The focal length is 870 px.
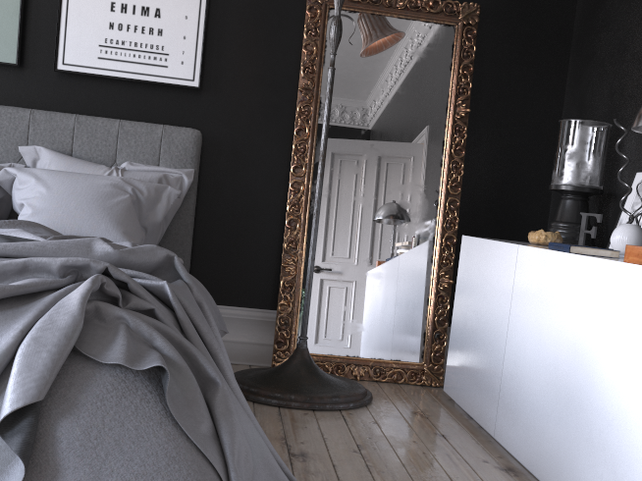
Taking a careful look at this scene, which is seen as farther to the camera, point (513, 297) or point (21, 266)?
point (513, 297)

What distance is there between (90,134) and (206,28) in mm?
859

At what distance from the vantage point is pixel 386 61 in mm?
4980

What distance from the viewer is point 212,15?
493 cm

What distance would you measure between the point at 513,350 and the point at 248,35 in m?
2.43

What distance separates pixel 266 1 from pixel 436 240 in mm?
1636

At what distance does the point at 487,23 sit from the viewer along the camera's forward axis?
200 inches

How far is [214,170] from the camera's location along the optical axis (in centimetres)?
498

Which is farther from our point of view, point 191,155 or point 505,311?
point 191,155

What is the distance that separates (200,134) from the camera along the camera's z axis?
482 centimetres

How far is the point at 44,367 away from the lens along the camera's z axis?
7.03 ft

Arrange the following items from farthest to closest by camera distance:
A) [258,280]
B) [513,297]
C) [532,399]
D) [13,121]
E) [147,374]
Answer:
[258,280] → [13,121] → [513,297] → [532,399] → [147,374]

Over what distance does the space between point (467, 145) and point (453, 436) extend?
194 cm

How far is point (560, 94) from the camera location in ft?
16.9

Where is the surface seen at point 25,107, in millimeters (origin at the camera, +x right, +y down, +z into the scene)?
(-1612, -721, 4857)

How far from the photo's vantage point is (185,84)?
192 inches

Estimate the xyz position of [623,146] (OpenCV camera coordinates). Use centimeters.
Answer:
(149, -46, 427)

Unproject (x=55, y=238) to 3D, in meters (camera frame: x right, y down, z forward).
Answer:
(-1.08, -0.01, 3.60)

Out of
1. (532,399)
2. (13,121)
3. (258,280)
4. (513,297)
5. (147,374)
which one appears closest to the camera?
(147,374)

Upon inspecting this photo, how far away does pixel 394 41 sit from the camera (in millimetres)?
4988

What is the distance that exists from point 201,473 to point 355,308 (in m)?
2.79

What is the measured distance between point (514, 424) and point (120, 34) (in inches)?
117
